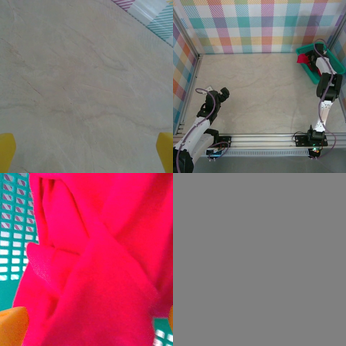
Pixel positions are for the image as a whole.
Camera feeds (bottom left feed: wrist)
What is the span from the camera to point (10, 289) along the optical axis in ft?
0.600

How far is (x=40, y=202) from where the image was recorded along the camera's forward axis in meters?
0.132

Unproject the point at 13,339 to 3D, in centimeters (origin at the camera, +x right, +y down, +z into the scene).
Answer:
(-4.1, 4.4, 8.1)

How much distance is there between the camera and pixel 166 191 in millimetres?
81

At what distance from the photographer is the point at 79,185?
0.326 ft

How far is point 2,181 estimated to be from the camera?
15.9cm

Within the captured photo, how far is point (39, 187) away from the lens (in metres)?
0.129

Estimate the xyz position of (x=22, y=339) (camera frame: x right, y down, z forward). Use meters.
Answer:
(-0.040, 0.050, 0.090)

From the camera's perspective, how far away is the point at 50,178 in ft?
0.389

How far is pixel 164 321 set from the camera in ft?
0.476
